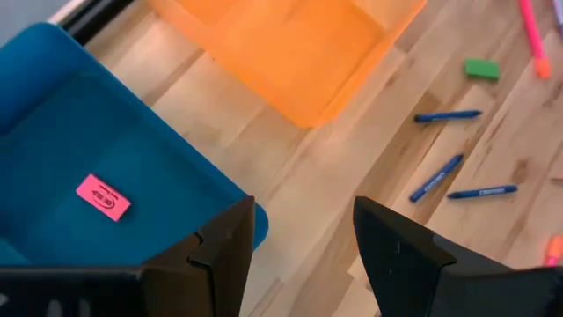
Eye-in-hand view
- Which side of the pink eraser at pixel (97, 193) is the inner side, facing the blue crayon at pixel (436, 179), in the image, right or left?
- Right
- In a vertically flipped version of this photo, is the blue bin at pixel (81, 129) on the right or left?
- Left
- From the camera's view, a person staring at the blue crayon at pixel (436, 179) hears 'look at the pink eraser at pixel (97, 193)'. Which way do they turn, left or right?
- Left
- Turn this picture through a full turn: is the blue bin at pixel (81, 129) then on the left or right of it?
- Left
